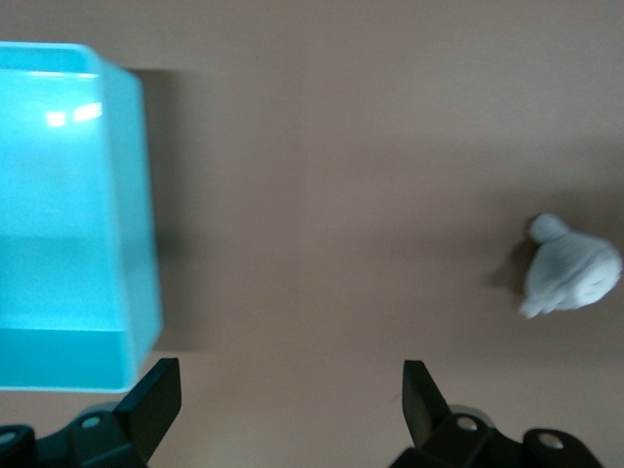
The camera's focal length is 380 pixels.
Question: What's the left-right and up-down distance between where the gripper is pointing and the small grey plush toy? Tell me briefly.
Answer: About 27.9 centimetres right and 1.1 centimetres up.

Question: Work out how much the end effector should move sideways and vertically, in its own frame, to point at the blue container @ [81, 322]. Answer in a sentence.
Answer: The in-plane displacement from the gripper axis to the blue container @ [81, 322] amounts to 28.0 centimetres left and 6.8 centimetres down.

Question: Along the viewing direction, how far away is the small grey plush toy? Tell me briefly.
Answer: Looks like 38.7 centimetres.

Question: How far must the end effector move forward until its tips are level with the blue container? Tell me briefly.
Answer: 29.6 centimetres ahead.

